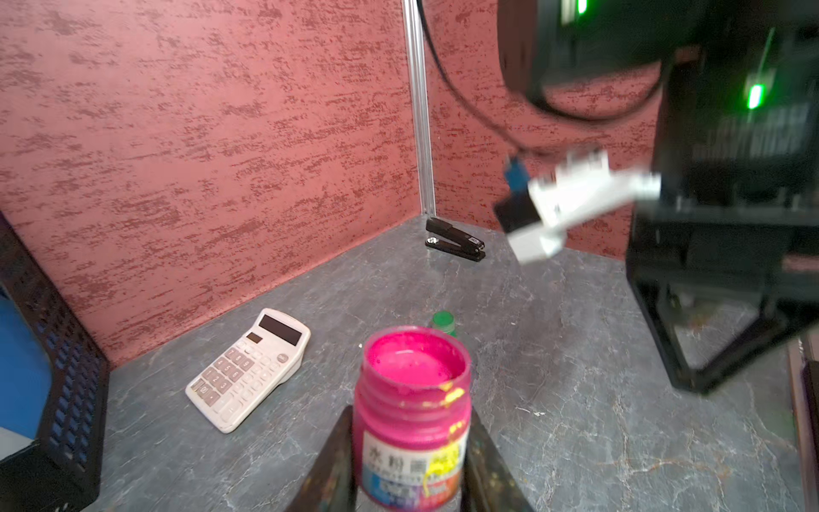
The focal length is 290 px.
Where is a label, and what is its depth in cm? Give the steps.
Location: (410, 478)
Endpoints: (362, 470), (462, 469)
Size in the image = √((462 - 362)² + (470 - 469)²) = 100 px
True size ≈ 2.4 cm
Distance from the camera = focal length × true size / size in the image = 290 × 2.4 / 100 = 7.0 cm
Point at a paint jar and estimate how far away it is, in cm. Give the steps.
Location: (413, 404)
Endpoints: (353, 414), (469, 422)
Size in the image = √((469 - 353)² + (422 - 414)²) = 116 px
True size ≈ 2.8 cm
Distance from the camera = focal length × true size / size in the image = 290 × 2.8 / 116 = 7.0 cm
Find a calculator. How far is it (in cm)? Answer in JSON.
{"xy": [260, 361], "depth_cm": 39.7}
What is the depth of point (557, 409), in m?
0.32
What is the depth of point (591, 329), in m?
0.41
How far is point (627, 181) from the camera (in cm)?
15.3
